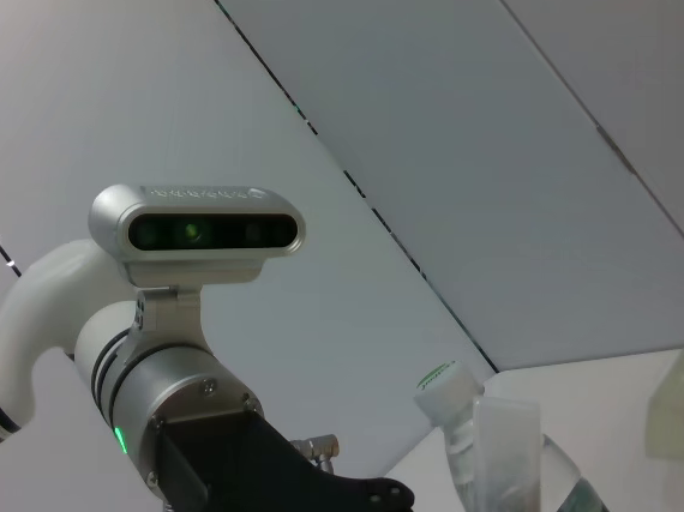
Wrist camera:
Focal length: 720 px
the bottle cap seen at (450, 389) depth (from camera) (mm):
362
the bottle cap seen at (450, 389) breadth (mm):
30
